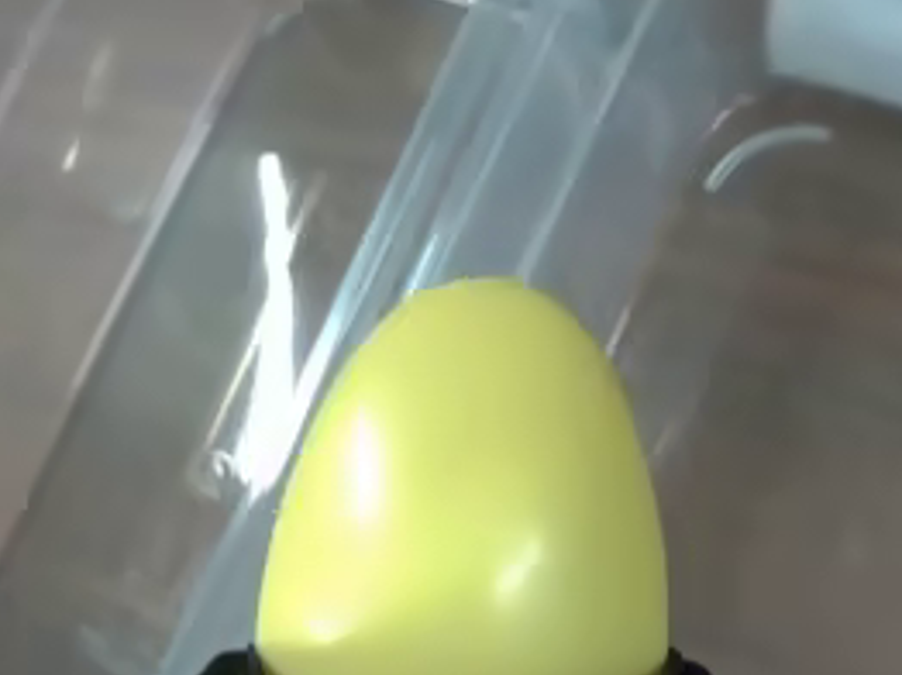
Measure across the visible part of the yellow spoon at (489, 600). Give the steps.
Actual span ≈ 3.3 cm
Opposite edges: (263, 600), (666, 600)
Apparent span = 666 − 263 = 403 px
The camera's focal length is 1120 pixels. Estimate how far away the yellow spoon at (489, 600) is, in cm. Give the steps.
Distance from the camera = focal length × actual span ÷ apparent span = 1120 × 3.3 ÷ 403 = 9.2 cm
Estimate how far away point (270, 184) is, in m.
0.316
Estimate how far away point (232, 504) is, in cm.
29.7
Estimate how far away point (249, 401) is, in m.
0.303
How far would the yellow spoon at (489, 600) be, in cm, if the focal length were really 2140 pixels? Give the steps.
Distance from the camera = focal length × actual span ÷ apparent span = 2140 × 3.3 ÷ 403 = 17.5 cm
